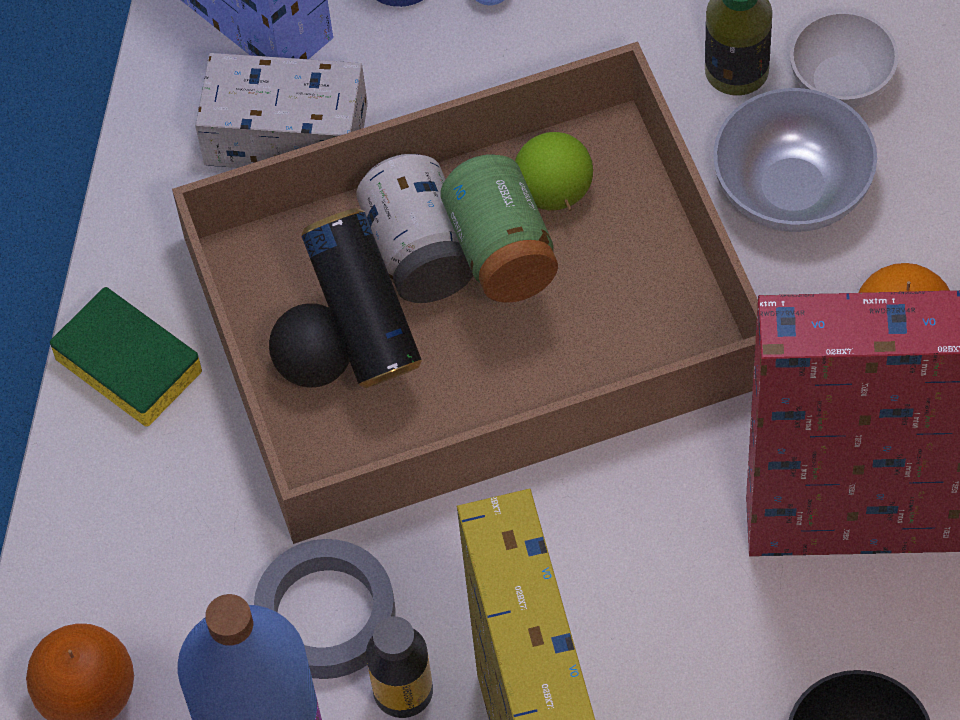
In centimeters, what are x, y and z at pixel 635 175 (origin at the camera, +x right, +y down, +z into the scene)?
(12.9, -15.3, 252.6)

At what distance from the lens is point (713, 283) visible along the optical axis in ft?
8.108

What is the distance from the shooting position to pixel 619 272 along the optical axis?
2481 millimetres

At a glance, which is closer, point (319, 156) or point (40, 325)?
point (319, 156)

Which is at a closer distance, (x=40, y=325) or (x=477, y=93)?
(x=477, y=93)

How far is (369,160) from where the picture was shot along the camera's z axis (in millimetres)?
2505

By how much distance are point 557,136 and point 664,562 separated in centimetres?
36.7

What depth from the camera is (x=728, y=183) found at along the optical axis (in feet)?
8.184

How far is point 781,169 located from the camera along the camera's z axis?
2521mm

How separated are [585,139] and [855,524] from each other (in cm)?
43.8

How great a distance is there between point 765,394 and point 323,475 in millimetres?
428

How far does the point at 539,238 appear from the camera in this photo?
2374mm

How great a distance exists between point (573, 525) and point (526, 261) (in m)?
0.208

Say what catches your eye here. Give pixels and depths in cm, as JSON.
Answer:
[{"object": "bottle", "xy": [245, 666], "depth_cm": 202.8}, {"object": "jar", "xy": [499, 228], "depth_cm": 236.7}]

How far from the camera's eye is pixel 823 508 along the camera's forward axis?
89.79 inches

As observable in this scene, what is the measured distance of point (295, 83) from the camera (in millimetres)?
2518

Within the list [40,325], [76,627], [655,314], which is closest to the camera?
[76,627]

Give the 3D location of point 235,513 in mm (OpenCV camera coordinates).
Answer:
(-191, 120, 2392)
